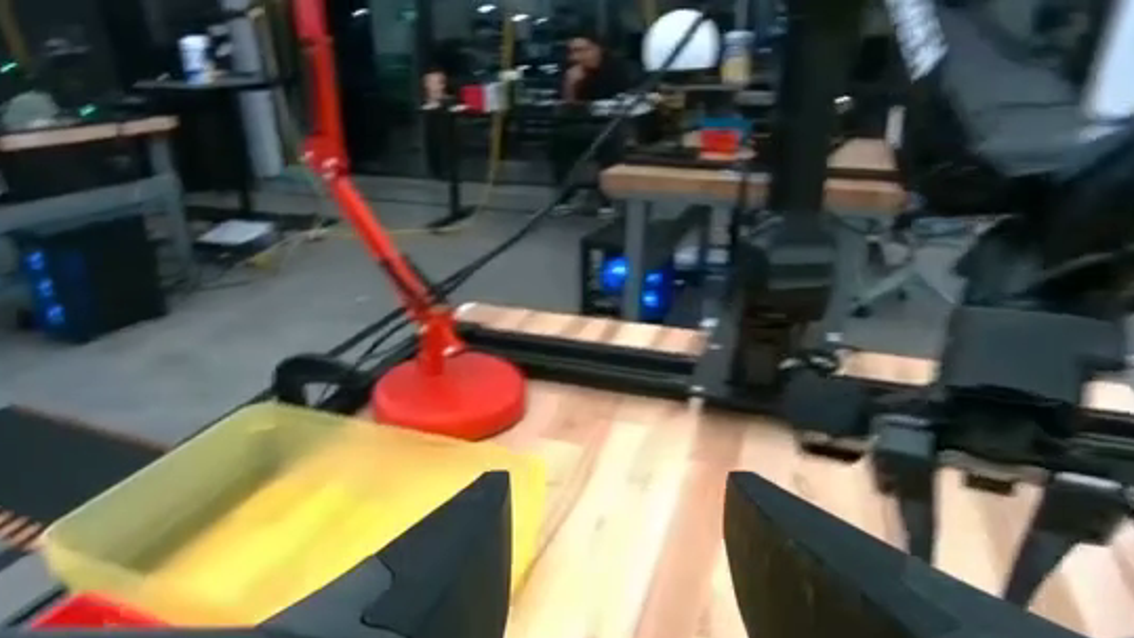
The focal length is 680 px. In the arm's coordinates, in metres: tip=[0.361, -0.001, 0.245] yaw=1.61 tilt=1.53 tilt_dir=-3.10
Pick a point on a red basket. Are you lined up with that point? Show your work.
Red basket: pixel (83, 611)
Where the gripper would land if lowered straight down: below the picture
Gap right in the picture ≈ -0.256 m
Gap up in the picture ≈ 0.186 m
Picture right, in the arm's axes = (cos(yaw), sin(yaw)) = (cos(1.61), sin(1.61)) = (-0.039, 0.999)
Picture up, in the arm's axes = (-sin(yaw), cos(yaw)) = (-0.999, -0.039)
Move = gap right * picture right + gap up * picture up = -0.256 * (-0.039, 0.999) + 0.186 * (-0.999, -0.039) = (-0.176, -0.263) m
Goal = tip + move = (0.361, -0.001) + (-0.176, -0.263) = (0.185, -0.264) m
Length of the move = sqrt((-0.176)^2 + (-0.263)^2) = 0.316 m
Lined up (within 0.02 m)? 0.316 >= 0.02, so no
